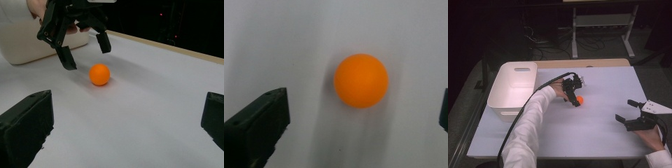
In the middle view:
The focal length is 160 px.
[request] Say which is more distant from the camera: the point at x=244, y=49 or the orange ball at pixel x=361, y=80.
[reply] That's the point at x=244, y=49.
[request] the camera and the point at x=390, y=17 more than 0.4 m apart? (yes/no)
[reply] No.
